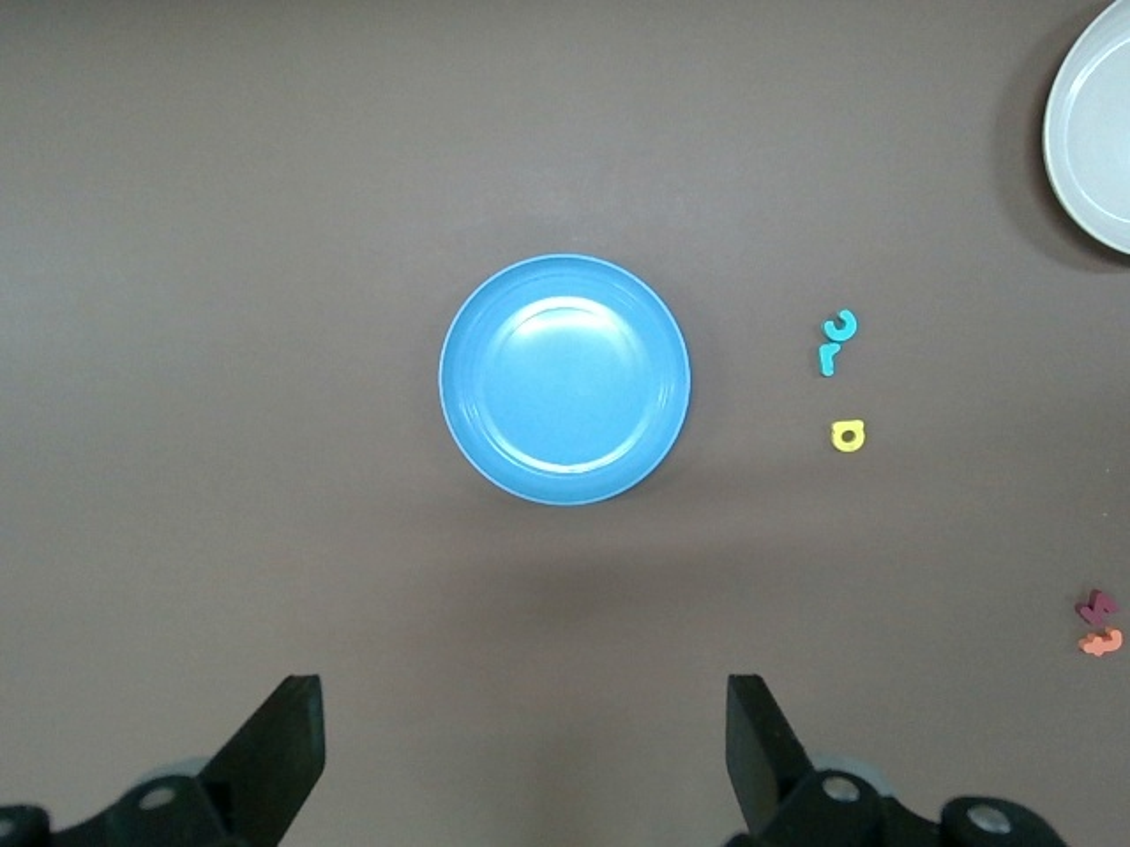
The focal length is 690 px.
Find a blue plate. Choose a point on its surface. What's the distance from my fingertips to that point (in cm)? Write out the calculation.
Where the fingertips would meet: at (527, 689), depth ≈ 16.4 cm
Blue plate: at (562, 360), depth ≈ 55.2 cm
Ahead = object depth - fingertip depth = 55.2 - 16.4 = 38.8 cm
Right of the fingertips ≈ 0.4 cm
Down from the fingertips ≈ -11.9 cm
Total distance = sqrt(ahead^2 + right^2 + down^2) = sqrt(38.8^2 + 0.4^2 + (-11.9)^2) = 40.6 cm
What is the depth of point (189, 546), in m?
0.60
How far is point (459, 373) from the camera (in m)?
0.55
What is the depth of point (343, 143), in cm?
54.4
